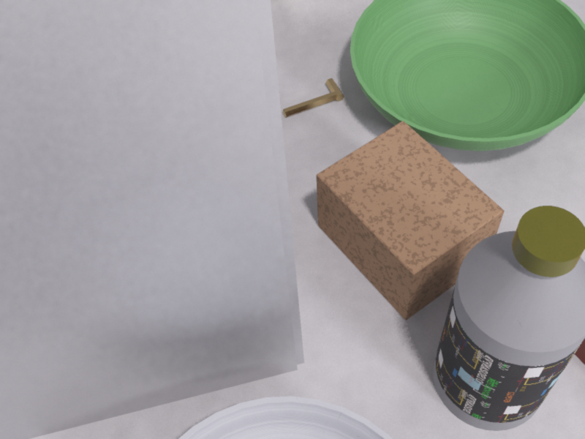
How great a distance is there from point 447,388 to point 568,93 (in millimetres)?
260

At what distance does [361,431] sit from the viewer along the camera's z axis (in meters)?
0.407

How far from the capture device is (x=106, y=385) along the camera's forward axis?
1.381ft

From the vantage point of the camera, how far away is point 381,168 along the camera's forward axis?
1.576ft

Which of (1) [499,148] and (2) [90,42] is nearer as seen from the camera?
(2) [90,42]

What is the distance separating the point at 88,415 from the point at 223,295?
0.472 feet

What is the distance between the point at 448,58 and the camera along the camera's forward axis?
0.615 m

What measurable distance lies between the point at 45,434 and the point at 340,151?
0.953 ft

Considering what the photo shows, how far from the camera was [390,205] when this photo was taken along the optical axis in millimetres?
464

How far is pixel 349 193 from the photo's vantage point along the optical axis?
0.470 metres

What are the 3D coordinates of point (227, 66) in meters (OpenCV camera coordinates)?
(-0.022, -0.052, 0.247)

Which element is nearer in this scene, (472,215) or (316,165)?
(472,215)

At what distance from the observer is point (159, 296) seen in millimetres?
356

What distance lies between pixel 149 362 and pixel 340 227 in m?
0.159

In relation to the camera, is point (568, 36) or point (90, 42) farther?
point (568, 36)

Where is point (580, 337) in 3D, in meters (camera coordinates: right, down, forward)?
(0.137, 0.056, 0.350)

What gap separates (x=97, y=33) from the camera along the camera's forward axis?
0.223 metres
